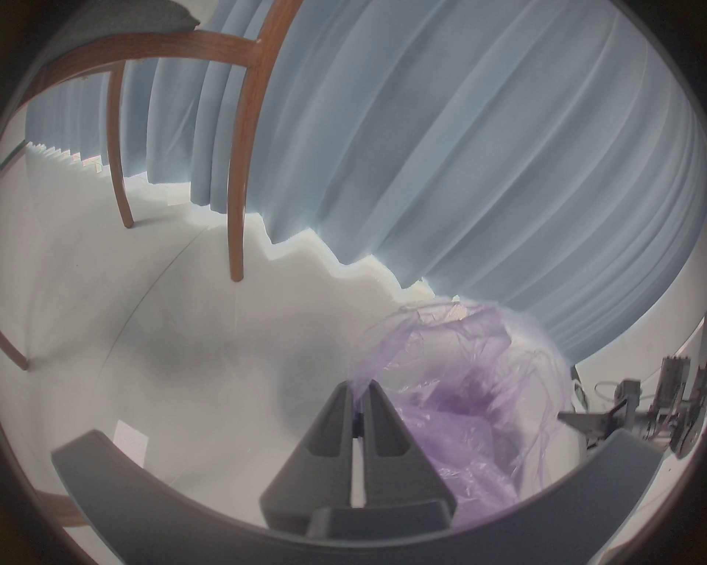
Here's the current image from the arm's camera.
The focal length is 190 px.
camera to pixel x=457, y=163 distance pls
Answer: Approx. 14.3 inches
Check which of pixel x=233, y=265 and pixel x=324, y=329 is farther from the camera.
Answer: Pixel x=324, y=329
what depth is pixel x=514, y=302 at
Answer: Approx. 25.8 inches
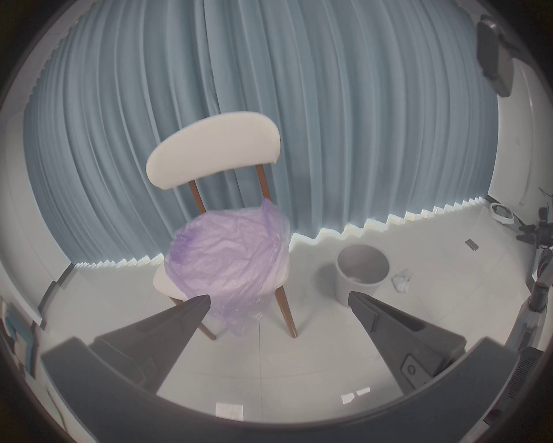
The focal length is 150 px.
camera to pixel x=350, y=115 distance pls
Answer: Approx. 25.8 inches
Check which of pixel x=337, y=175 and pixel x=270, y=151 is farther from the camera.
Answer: Pixel x=337, y=175
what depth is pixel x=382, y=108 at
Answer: Approx. 24.3 inches
